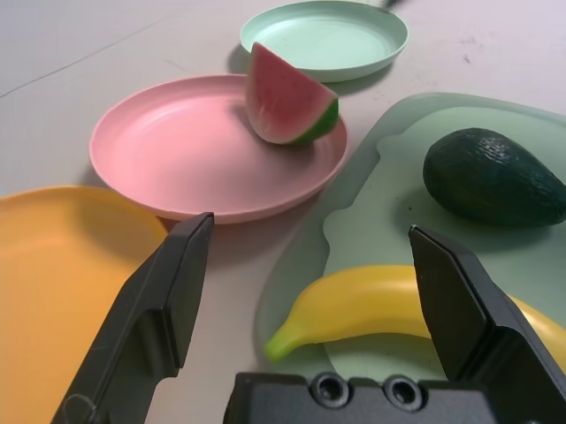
in camera coordinates (x right, y down, z forward), what is the position of the dark green avocado? use inches. Answer: (4.7, -0.9, 8.1)
Output the position of the banana relative to the camera: x, y, z in inches, axes x right, y down, z forward. Answer: (1.4, 1.8, 6.9)
Where would the red watermelon wedge be in the camera's coordinate system (x right, y down, z forward)? Give x, y, z in inches. Answer: (0.3, -3.2, 10.7)
